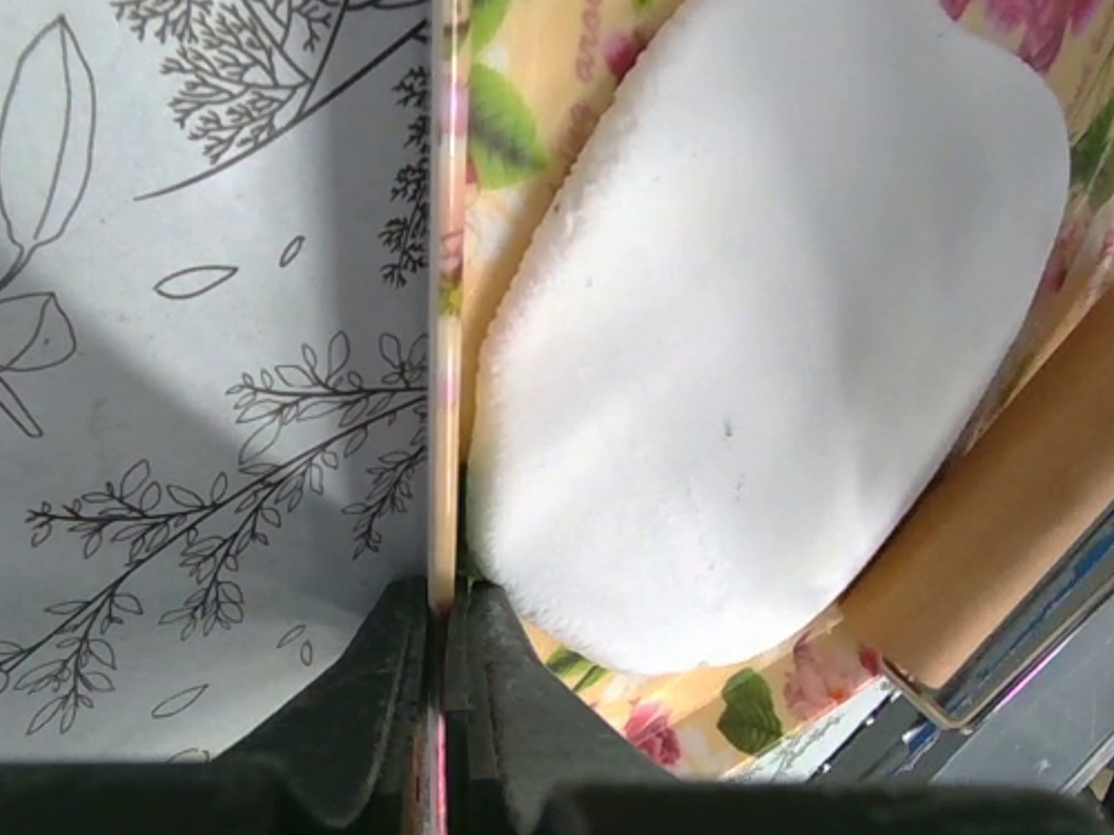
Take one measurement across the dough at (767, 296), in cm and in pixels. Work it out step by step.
Actual span ≈ 11.0 cm
Opposite edges: (565, 641), (939, 6)
Span in pixels = √((939 - 565)² + (641 - 6)²) = 737 px
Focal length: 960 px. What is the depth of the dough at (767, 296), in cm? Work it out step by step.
Distance = focal length × actual span / span in pixels = 960 × 11.0 / 737 = 14.3 cm
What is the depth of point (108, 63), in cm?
8.6
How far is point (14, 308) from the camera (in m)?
0.09
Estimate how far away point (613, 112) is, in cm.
11.5
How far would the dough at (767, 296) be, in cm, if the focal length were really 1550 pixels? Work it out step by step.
Distance = focal length × actual span / span in pixels = 1550 × 11.0 / 737 = 23.1 cm
